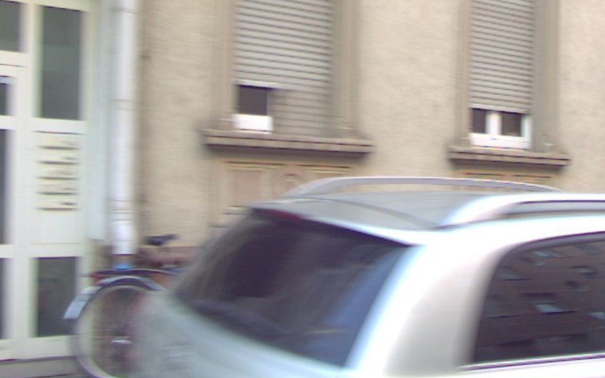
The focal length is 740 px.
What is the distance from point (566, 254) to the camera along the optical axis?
8.16 feet

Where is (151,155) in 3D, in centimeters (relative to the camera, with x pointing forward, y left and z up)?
(561, 114, 25)

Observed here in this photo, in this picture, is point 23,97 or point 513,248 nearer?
point 513,248

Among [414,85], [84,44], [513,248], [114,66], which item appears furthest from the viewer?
[414,85]

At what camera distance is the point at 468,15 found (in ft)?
24.1

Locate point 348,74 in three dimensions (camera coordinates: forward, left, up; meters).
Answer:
(6.51, -0.40, 0.96)

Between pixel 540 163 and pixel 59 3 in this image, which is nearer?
pixel 59 3

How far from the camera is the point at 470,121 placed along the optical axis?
8.37m

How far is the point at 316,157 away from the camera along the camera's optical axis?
6328 mm

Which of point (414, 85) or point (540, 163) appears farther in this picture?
point (540, 163)

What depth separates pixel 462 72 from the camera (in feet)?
23.6

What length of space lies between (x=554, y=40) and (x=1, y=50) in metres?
5.37

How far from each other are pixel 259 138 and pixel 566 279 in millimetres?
3679

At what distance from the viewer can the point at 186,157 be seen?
5.79m

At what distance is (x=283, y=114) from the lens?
6.59m

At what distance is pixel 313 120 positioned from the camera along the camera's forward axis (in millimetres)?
6592

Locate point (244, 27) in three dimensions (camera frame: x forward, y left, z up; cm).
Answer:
(618, 48, 129)

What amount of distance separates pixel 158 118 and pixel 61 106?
4.29 ft

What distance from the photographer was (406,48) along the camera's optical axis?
6.79m

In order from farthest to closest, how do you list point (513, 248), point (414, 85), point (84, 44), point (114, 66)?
point (414, 85) → point (84, 44) → point (114, 66) → point (513, 248)

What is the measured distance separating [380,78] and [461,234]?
453 centimetres

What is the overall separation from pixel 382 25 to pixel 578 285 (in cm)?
461

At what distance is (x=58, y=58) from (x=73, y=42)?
411 millimetres
